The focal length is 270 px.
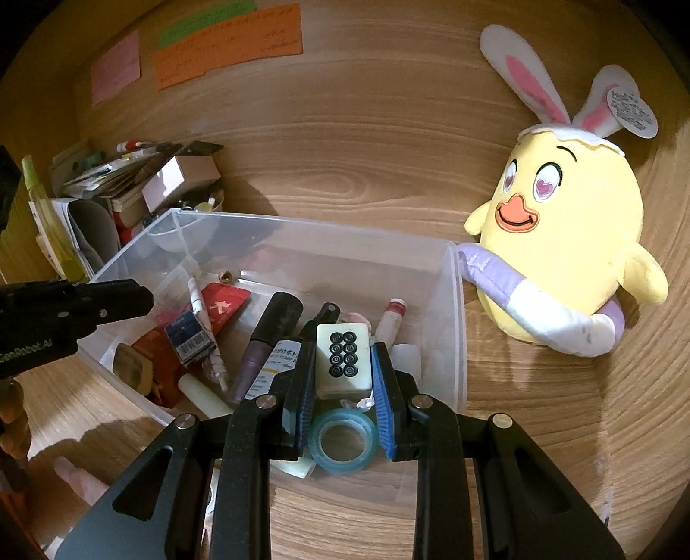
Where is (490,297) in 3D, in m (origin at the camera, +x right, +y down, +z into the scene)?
(0.095, 0.007, 0.149)

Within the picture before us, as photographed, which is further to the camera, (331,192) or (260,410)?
(331,192)

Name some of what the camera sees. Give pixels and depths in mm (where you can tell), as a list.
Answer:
- clear plastic bin [301,225]
- blue tape roll [343,439]
- cream mahjong tile [343,359]: 114 mm
- small pink charm [170,318]
- yellow plush chick [556,241]: 120 mm

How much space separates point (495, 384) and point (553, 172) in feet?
0.509

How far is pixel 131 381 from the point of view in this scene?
0.413ft

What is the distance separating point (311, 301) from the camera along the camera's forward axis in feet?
0.760

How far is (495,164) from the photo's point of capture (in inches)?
8.60

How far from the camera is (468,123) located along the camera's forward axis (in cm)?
20.0

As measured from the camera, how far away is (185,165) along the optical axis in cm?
23.0

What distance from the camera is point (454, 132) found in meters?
0.211

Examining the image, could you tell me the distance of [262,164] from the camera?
277mm

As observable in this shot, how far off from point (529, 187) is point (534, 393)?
0.505 ft

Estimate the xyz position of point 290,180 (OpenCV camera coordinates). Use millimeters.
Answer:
(-57, -121, 285)

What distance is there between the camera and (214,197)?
265 millimetres

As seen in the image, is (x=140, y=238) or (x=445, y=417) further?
(x=140, y=238)

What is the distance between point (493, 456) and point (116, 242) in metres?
0.389

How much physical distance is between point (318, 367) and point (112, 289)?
12.6 centimetres

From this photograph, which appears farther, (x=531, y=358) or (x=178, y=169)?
(x=178, y=169)
